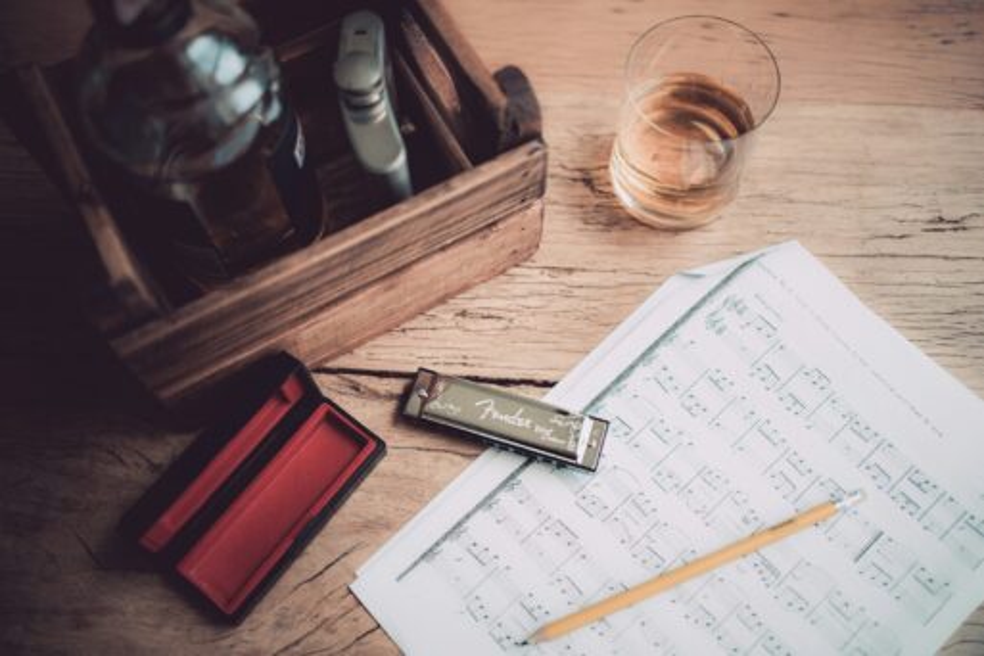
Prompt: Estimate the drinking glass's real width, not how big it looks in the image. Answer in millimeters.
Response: 73

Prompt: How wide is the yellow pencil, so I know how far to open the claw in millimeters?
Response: 6

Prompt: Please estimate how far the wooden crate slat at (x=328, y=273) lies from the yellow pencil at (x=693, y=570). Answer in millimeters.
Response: 223

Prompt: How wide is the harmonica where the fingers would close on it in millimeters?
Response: 26

